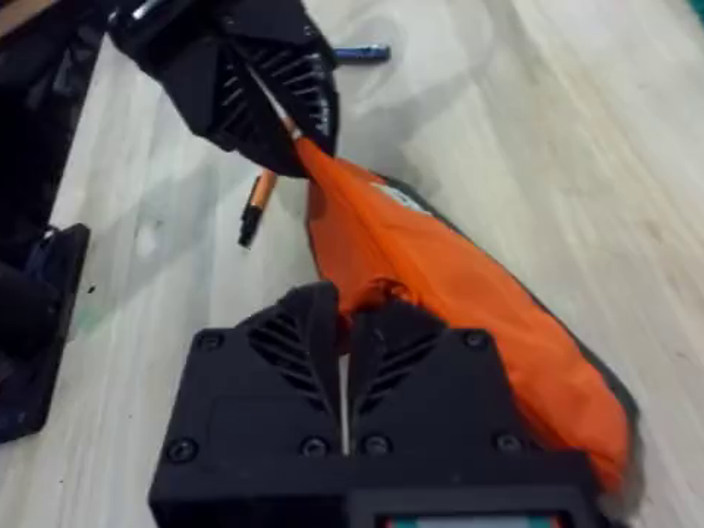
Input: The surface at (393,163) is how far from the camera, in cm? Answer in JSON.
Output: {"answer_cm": 38.3}
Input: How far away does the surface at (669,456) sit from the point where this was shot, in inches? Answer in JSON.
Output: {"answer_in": 9.0}
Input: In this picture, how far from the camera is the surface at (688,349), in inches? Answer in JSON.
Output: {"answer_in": 9.6}
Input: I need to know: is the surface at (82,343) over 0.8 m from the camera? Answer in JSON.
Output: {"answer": false}
